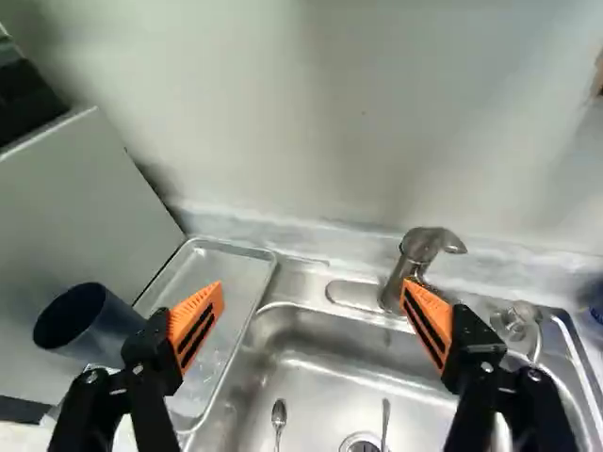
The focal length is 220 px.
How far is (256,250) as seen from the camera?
50.0 centimetres

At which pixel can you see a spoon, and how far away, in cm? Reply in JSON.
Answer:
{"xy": [280, 413], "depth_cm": 48.1}

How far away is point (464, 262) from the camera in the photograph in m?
0.414

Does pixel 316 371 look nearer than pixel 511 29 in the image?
No

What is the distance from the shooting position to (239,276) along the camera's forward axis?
485 millimetres

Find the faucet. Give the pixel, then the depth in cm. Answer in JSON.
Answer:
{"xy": [415, 254], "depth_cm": 29.9}

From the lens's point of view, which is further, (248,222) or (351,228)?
(248,222)

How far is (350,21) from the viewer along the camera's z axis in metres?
0.239

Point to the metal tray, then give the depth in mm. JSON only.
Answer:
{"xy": [236, 272], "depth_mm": 493}

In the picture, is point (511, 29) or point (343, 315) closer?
point (511, 29)

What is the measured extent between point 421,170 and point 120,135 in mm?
557

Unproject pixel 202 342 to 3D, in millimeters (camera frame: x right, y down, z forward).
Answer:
(-72, 73, 151)

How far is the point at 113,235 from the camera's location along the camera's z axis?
0.368 m

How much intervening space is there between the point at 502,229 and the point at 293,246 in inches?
15.28

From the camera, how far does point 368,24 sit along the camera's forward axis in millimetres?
237

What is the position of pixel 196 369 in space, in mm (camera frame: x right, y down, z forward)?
(-185, 222, 367)

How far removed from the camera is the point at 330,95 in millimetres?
297

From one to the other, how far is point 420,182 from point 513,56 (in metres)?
0.168

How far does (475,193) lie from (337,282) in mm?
281

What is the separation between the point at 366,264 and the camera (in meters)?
0.485
